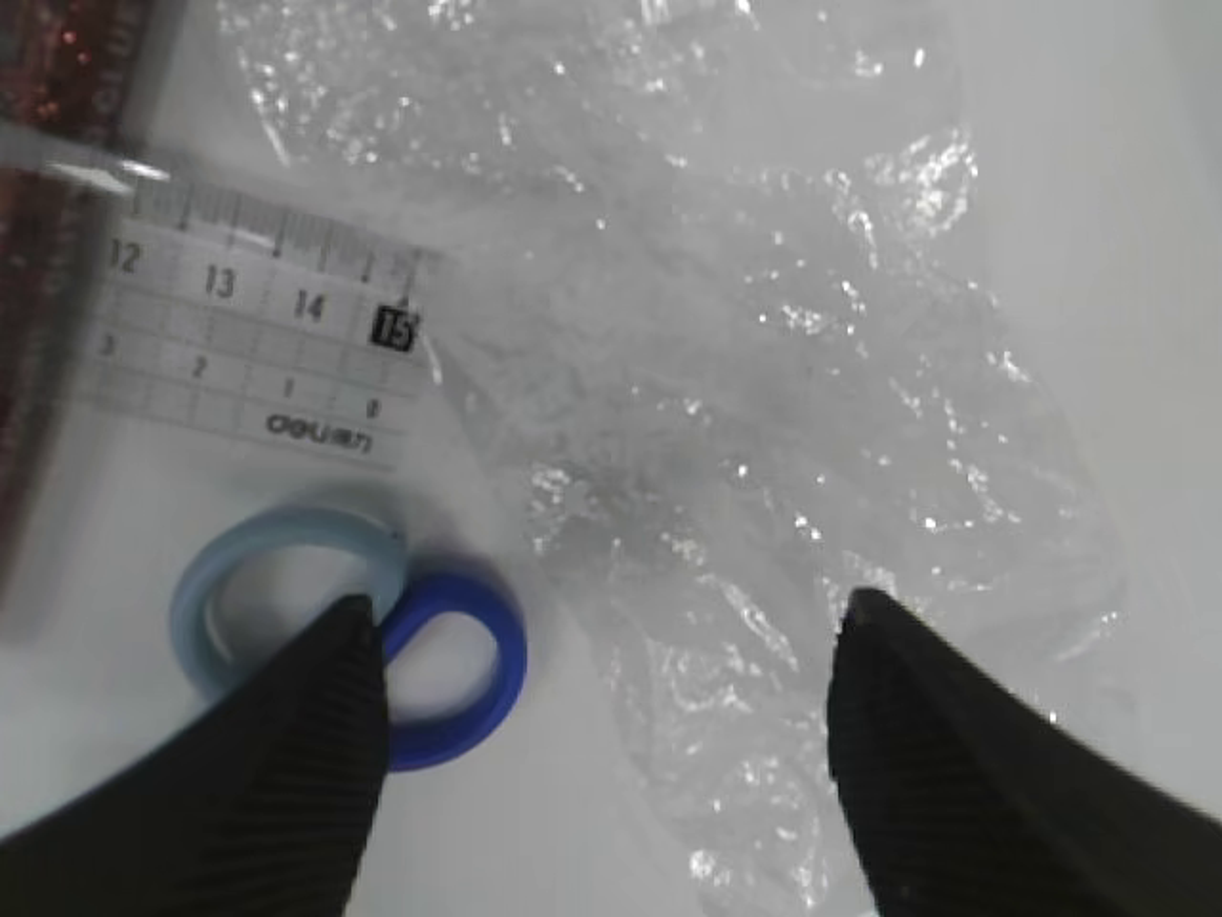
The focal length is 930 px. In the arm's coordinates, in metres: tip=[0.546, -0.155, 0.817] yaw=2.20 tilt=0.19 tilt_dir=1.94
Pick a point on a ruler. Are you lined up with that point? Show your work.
Ruler: at (239, 316)
Going straight down, the gripper lands at: (574, 520)
Gap right in the picture ≈ -0.040 m
Gap up in the picture ≈ 0.039 m
Picture right, in the arm's axes = (cos(yaw), sin(yaw)) = (cos(2.20), sin(2.20)) = (-0.589, 0.808)
Picture up, in the arm's axes = (-sin(yaw), cos(yaw)) = (-0.808, -0.589)
Move = gap right × picture right + gap up × picture up = -0.040 × (-0.589, 0.808) + 0.039 × (-0.808, -0.589) = (-0.008, -0.055) m
Goal = tip + move = (0.546, -0.155) + (-0.008, -0.055) = (0.538, -0.210) m
Distance to move = √((-0.008)² + (-0.055)²) = 0.056 m
Lined up (within 0.02 m)? 0.056 ≥ 0.02, so no
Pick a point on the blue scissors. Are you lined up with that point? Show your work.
Blue scissors: at (405, 606)
Going straight down, the gripper lands at: (574, 520)
Gap right in the picture ≈ -0.025 m
Gap up in the picture ≈ -0.009 m
Picture right, in the arm's axes = (cos(yaw), sin(yaw)) = (cos(2.20), sin(2.20)) = (-0.589, 0.808)
Picture up, in the arm's axes = (-sin(yaw), cos(yaw)) = (-0.808, -0.589)
Move = gap right × picture right + gap up × picture up = -0.025 × (-0.589, 0.808) + (-0.009) × (-0.808, -0.589) = (0.022, -0.015) m
Goal = tip + move = (0.546, -0.155) + (0.022, -0.015) = (0.568, -0.170) m
Distance to move = √(0.022² + (-0.015)²) = 0.027 m
Lined up (within 0.02 m)? 0.027 ≥ 0.02, so no
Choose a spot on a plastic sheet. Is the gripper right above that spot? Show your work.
Plastic sheet: at (736, 400)
Going straight down, the gripper lands at: (574, 520)
Gap right in the picture ≈ 0.025 m
Gap up in the picture ≈ 0.018 m
Picture right, in the arm's axes = (cos(yaw), sin(yaw)) = (cos(2.20), sin(2.20)) = (-0.589, 0.808)
Picture up, in the arm's axes = (-sin(yaw), cos(yaw)) = (-0.808, -0.589)
Move = gap right × picture right + gap up × picture up = 0.025 × (-0.589, 0.808) + 0.018 × (-0.808, -0.589) = (-0.029, 0.010) m
Goal = tip + move = (0.546, -0.155) + (-0.029, 0.010) = (0.517, -0.145) m
Distance to move = √((-0.029)² + 0.010²) = 0.031 m
Lined up (within 0.02 m)? 0.031 ≥ 0.02, so no
